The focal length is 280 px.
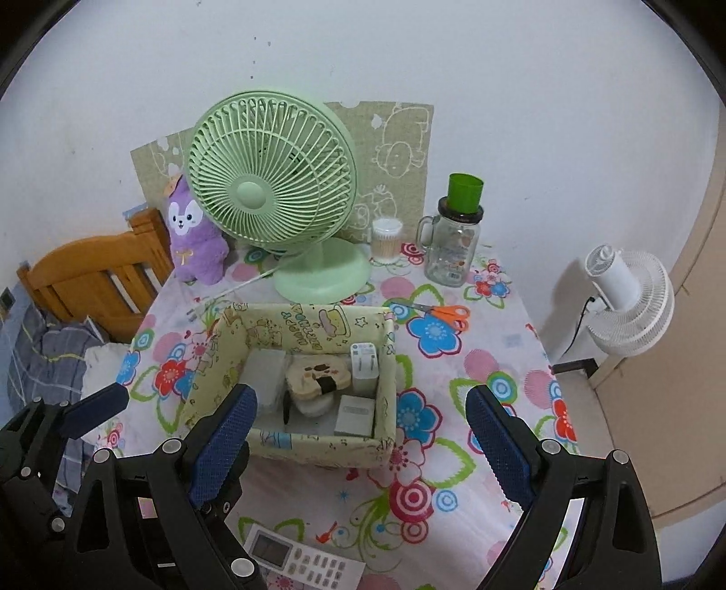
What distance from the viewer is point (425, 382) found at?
0.347 metres

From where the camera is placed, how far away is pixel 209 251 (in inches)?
17.76

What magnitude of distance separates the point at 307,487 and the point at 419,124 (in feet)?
1.814

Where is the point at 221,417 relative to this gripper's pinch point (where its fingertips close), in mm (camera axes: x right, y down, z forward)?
(-50, 1, -45)

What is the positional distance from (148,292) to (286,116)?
659 millimetres

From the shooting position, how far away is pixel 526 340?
386 millimetres

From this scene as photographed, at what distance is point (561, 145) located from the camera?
0.386 meters

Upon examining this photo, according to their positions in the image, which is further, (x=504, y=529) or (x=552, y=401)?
(x=552, y=401)

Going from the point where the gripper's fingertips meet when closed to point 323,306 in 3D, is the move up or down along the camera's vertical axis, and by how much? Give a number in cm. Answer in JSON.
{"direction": "up", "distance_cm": 4.1}

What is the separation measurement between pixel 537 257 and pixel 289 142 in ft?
2.108

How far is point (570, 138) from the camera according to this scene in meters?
0.369

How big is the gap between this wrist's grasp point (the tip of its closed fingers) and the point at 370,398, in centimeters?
19.6

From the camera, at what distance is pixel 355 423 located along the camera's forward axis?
0.916 ft

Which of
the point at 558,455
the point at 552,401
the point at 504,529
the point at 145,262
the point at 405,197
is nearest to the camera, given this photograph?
the point at 558,455

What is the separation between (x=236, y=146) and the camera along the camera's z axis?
22.5cm

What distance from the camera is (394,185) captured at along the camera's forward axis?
48.3 cm

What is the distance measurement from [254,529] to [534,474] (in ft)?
0.924

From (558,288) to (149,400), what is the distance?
100.1cm

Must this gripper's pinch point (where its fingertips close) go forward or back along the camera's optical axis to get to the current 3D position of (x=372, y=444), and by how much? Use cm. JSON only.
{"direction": "forward", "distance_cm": 7.5}

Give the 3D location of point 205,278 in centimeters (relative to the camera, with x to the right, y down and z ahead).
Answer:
(-29.9, -6.2, 47.7)

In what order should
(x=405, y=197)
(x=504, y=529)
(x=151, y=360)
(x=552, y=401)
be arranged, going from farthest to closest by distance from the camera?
(x=405, y=197)
(x=151, y=360)
(x=552, y=401)
(x=504, y=529)

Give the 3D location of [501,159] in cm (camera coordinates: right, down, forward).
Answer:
(27.0, -29.2, 43.0)

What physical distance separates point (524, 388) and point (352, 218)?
1.414 feet

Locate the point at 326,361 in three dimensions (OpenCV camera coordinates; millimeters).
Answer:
(-44, 64, 343)

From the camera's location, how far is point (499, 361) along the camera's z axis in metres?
0.363

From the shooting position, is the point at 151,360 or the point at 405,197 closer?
the point at 151,360

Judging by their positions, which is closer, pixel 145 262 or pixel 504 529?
pixel 504 529
